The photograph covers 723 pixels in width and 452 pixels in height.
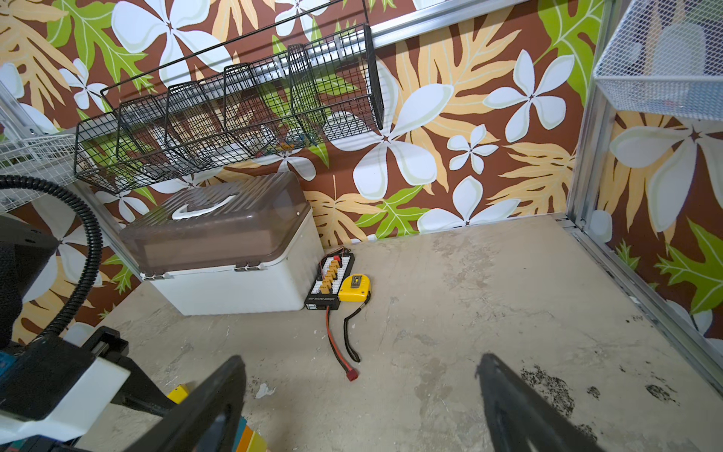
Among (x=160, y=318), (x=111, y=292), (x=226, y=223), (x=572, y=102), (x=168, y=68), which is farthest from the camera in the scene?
(x=111, y=292)

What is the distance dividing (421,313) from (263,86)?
0.498 meters

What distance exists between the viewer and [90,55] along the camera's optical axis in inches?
19.73

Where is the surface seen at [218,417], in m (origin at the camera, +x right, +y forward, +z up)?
(-0.044, 0.079, -0.056)

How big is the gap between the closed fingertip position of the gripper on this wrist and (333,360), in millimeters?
349

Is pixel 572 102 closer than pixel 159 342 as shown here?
Yes

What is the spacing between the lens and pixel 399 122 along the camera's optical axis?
1.692ft

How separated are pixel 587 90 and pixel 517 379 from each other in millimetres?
582

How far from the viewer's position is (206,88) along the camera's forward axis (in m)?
0.490

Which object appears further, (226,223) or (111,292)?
(111,292)

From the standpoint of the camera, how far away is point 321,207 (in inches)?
25.22

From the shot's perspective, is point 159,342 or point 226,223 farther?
point 159,342

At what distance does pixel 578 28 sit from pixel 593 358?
468 millimetres

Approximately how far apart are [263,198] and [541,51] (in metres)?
0.526

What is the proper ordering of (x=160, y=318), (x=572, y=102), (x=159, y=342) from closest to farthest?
(x=572, y=102) < (x=159, y=342) < (x=160, y=318)

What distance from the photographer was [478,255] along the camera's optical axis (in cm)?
50.3

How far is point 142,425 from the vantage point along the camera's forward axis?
398mm

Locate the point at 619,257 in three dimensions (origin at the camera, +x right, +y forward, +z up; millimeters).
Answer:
(490, 480, -58)

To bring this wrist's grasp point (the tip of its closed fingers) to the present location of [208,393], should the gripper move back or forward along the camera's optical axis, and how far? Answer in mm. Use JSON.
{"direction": "back", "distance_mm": 20}

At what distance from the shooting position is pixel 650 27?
0.242m

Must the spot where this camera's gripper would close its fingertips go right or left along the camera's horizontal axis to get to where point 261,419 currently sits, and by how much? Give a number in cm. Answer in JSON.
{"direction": "left", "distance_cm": 13.9}

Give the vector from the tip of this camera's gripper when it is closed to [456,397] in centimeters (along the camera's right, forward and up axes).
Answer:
(12.3, 22.6, -15.5)

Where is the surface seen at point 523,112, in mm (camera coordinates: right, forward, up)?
(308, 482, 198)

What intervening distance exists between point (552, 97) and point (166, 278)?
2.623 feet

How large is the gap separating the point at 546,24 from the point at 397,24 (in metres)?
0.242

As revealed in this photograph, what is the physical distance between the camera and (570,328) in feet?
1.152

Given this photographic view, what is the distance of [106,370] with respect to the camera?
5.75 inches
